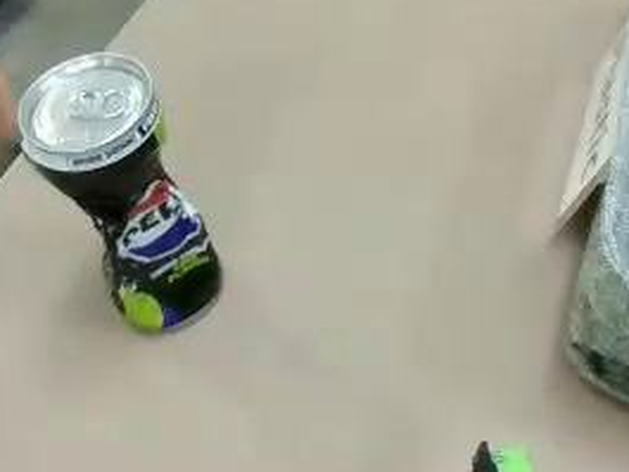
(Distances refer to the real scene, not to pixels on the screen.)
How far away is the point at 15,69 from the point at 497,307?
5.623 feet

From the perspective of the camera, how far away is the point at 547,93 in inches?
18.65

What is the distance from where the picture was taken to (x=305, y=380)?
1.246 ft

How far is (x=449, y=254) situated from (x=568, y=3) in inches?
8.32

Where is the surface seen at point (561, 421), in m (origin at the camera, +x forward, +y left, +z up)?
(0.359, -0.108, -0.079)

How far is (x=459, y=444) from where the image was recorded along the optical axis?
0.356 meters

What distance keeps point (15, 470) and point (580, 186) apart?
29.1 centimetres

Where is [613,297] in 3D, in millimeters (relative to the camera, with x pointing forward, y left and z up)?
(307, -112, -22)

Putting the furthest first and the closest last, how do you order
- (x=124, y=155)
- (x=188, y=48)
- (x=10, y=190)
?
1. (x=188, y=48)
2. (x=10, y=190)
3. (x=124, y=155)

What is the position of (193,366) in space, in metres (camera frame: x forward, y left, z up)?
(0.388, 0.055, -0.060)

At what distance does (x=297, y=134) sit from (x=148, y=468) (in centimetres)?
20.1

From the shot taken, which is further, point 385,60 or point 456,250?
point 385,60

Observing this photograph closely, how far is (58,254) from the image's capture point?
43.1cm

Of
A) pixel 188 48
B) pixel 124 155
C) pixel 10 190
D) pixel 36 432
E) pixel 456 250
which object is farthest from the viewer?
pixel 188 48

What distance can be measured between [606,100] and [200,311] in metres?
0.222

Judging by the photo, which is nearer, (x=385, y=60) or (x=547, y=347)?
(x=547, y=347)

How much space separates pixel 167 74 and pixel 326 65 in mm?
95

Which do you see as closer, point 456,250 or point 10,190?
point 456,250

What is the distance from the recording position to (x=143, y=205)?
13.39 inches

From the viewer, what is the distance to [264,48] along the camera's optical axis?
51.3cm

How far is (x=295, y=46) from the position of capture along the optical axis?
1.681 feet

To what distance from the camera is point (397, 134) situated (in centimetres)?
46.3

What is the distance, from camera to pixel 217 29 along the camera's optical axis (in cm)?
52.7
